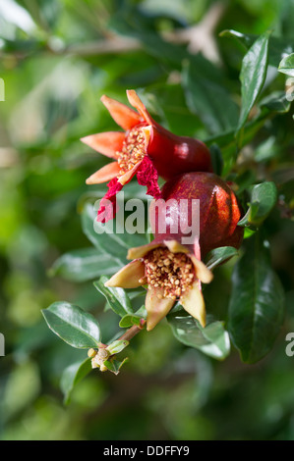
Judge whether the green leaf at (255, 302) lies more than 0.12 m away from the camera. Yes.
Judge whether the pomegranate flower at (141, 152) lies more than 0.4 m away from the camera. No.
Judge whether the ripe red fruit at (208, 212) lies more than 0.1 m away from the camera. Yes.
Judge whether the point at (284, 127) lies more than 0.4 m away from the camera. No.
Judge whether the yellow stamen cluster at (169, 272) lies more than 0.1 m away from the camera. Yes.
Judge whether the point at (248, 288) lies more than 0.2 m away from the camera. Yes.
